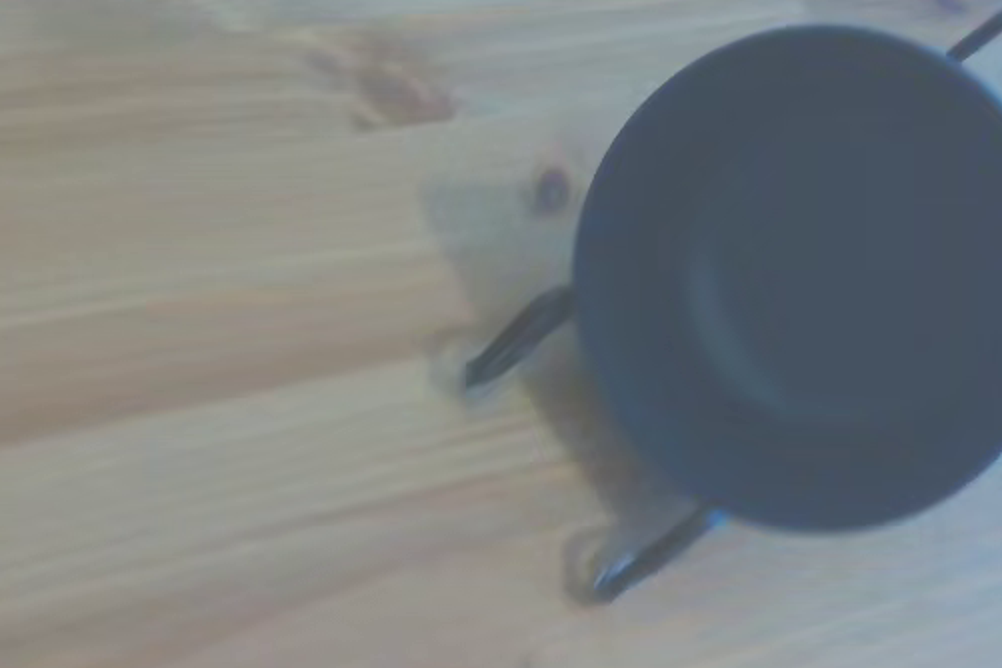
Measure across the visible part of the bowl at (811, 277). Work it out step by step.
True span ≈ 12.7 cm
Edge pixels: (715, 53), (842, 530)
Apparent span = √((842 − 715)² + (530 − 53)²) = 494 px
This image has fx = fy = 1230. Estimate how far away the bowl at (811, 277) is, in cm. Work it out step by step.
Depth = focal length × true span / apparent span = 1230 × 12.7 / 494 = 31.6 cm
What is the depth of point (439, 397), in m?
0.362
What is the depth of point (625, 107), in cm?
42.0
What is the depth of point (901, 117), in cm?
32.5
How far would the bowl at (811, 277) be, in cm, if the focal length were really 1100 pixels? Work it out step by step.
Depth = focal length × true span / apparent span = 1100 × 12.7 / 494 = 28.3 cm
